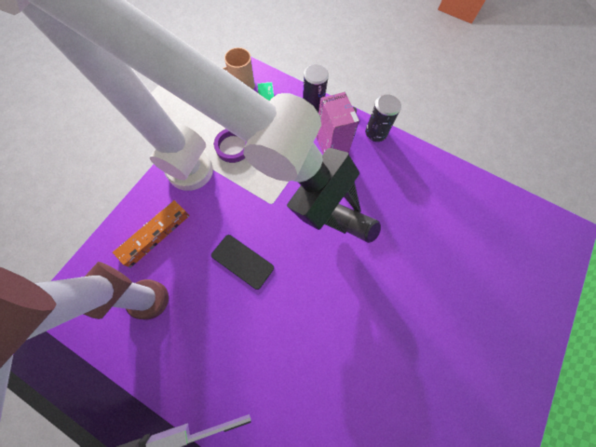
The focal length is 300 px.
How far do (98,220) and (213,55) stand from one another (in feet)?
4.450

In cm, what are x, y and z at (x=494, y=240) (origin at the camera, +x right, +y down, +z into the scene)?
(50.8, 4.4, 77.4)

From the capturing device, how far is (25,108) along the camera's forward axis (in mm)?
1938

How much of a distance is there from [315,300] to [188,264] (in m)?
0.320

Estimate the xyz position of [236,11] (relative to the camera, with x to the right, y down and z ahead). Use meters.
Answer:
(-0.469, -1.605, 2.273)

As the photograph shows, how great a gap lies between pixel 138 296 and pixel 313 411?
435mm

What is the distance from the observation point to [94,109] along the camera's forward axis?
194.8 centimetres

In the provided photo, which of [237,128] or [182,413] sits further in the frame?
[182,413]

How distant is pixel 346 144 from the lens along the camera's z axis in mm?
781

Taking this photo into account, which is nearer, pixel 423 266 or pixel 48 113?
pixel 423 266

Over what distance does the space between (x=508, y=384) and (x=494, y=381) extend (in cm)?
3.1

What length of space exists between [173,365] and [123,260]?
0.873 ft

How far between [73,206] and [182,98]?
171.1 centimetres

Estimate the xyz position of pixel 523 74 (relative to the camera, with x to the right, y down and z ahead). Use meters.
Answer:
(1.604, -1.055, 2.130)

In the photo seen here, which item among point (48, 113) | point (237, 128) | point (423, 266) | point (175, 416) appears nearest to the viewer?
point (237, 128)

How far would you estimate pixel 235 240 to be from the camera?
29.50 inches

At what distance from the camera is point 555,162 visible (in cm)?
189.5

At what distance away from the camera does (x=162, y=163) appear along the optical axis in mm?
697

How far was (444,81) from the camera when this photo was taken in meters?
2.093

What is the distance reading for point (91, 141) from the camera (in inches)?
73.59

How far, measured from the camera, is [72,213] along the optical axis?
5.604ft

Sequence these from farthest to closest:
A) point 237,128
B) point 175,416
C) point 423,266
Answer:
point 423,266, point 175,416, point 237,128
